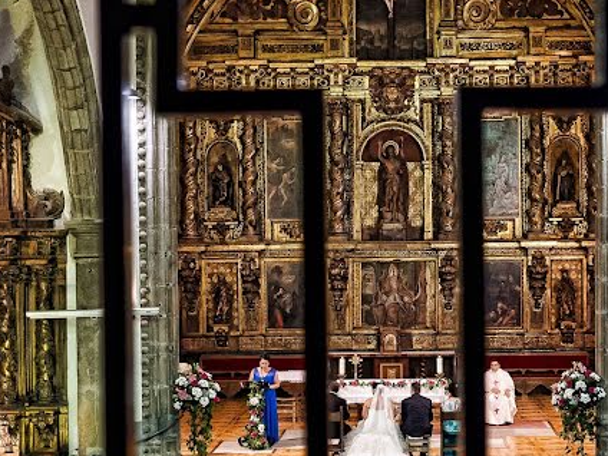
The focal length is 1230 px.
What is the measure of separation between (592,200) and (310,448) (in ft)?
60.1

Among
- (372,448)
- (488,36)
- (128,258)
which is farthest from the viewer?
(488,36)

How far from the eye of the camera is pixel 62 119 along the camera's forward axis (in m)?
13.5

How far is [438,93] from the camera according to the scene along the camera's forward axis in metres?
19.3

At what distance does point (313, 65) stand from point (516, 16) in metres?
3.26

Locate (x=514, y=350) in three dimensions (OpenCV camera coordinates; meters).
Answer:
(3.32, 1.94, 19.31)

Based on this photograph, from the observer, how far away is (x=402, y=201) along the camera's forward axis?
19.5 m

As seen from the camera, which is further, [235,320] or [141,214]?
[235,320]

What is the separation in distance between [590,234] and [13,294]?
360 inches

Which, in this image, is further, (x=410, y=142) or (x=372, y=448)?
(x=410, y=142)

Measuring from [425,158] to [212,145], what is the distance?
11.1 ft

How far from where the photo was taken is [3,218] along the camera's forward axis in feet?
48.2

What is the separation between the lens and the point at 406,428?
1417 centimetres

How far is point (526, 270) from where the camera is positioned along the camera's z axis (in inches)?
758

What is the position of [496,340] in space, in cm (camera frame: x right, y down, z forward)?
(304, 177, 1924)

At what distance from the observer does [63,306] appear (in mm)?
14789

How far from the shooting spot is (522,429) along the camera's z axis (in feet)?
55.4

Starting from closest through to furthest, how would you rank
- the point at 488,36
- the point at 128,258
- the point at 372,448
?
the point at 128,258 < the point at 372,448 < the point at 488,36

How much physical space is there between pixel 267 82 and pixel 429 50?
2.61 meters

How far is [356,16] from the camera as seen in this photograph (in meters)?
19.2

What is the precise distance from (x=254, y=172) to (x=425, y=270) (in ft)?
10.2

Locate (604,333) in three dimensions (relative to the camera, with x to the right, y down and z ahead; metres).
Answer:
(3.80, 1.33, 15.39)

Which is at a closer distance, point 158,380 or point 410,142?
point 158,380
